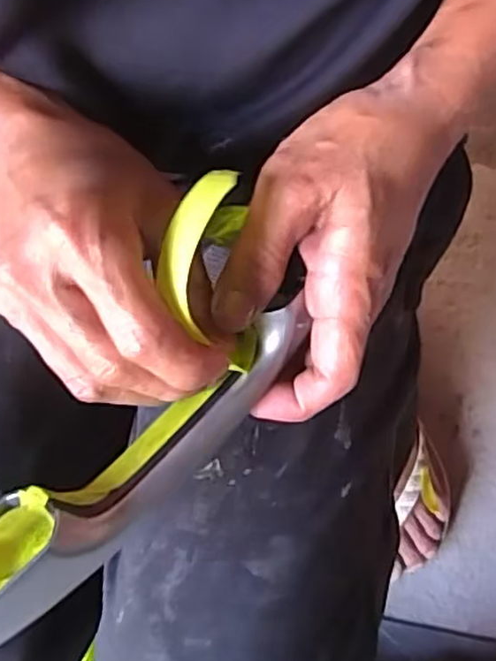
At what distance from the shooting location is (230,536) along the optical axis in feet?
0.959

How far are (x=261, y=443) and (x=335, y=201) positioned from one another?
115 mm

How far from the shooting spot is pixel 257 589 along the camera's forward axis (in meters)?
0.288

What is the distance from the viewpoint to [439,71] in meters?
0.264

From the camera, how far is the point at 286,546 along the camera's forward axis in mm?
295

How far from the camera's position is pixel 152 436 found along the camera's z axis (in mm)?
269

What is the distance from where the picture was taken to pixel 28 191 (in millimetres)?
232

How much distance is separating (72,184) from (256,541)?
0.168 m

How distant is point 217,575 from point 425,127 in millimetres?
202

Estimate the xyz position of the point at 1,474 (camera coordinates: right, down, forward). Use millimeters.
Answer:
(-119, 69, 317)

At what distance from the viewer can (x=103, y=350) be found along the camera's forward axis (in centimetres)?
22.9

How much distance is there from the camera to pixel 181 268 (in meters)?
0.223

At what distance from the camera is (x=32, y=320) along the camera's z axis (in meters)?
0.241

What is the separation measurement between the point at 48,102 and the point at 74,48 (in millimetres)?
26

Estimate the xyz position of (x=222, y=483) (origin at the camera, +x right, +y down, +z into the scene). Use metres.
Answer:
(-0.012, 0.068, 0.299)

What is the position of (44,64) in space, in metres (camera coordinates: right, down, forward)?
(-0.083, -0.107, 0.266)
